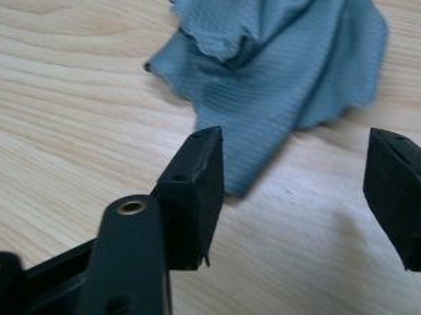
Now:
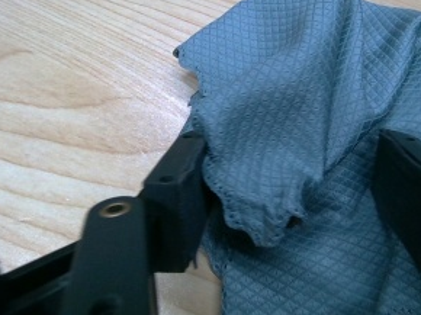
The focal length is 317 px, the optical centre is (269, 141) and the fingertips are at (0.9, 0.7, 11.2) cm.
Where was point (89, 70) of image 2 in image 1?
[112, 14]
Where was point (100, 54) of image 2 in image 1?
[119, 5]
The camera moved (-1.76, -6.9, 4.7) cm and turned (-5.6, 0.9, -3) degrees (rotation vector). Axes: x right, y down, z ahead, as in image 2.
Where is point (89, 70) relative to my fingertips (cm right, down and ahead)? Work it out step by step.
In image 1: (112, 14)
Lens distortion: small
With the camera's turn undone = (112, 14) rotated by (5.6, -0.9, 3) degrees = (106, -34)
Parallax in y = -34 − 70 = -104 px
Pixels from centre = -34 − 141 = -175 px
Depth = (focal length × move down − pixels from centre × move ahead) ÷ parallax = (317 × (-6.9) − (-175) × 4.7) ÷ (-104) = (-2187.3 − (-822.5)) ÷ (-104) = -1364.8 ÷ (-104) = 13.1 cm
Right of the camera = (x − centre x) × depth ÷ focal length = (89 − 269) × 13.1 ÷ 317 = -7.4 cm
Down from the camera = (y − centre y) × depth ÷ focal length = (70 − 141) × 13.1 ÷ 317 = -2.9 cm
From the fingertips = (right, down, depth) − fingertips = (-7.4, -2.9, 13.1) − (0.9, 0.7, 11.2) = (-8.3, -3.6, 1.9) cm
Between the fingers? no
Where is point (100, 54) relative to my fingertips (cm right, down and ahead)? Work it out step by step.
In image 1: (119, 5)
Lens distortion: small
With the camera's turn undone = (119, 5) rotated by (5.6, -0.9, 3) degrees = (114, -43)
Parallax in y = -43 − 54 = -97 px
Pixels from centre = -43 − 141 = -184 px
Depth = (focal length × move down − pixels from centre × move ahead) ÷ parallax = (317 × (-6.9) − (-184) × 4.7) ÷ (-97) = (-2187.3 − (-864.8)) ÷ (-97) = -1322.5 ÷ (-97) = 13.6 cm
Right of the camera = (x − centre x) × depth ÷ focal length = (100 − 269) × 13.6 ÷ 317 = -7.3 cm
Down from the camera = (y − centre y) × depth ÷ focal length = (54 − 141) × 13.6 ÷ 317 = -3.7 cm
From the fingertips = (right, down, depth) − fingertips = (-7.3, -3.7, 13.6) − (0.9, 0.7, 11.2) = (-8.2, -4.4, 2.4) cm
Between the fingers? no
